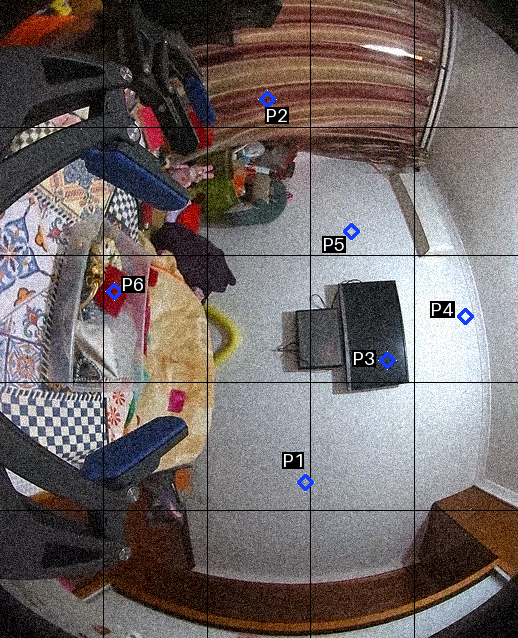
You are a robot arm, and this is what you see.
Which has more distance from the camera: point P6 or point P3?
Point P3
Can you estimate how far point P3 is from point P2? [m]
About 2.04 meters
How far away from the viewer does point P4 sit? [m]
About 1.43 meters
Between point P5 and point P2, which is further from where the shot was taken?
Point P5
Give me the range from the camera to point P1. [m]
About 1.37 meters
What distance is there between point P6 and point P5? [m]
About 1.87 meters
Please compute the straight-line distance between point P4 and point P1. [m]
About 1.75 meters
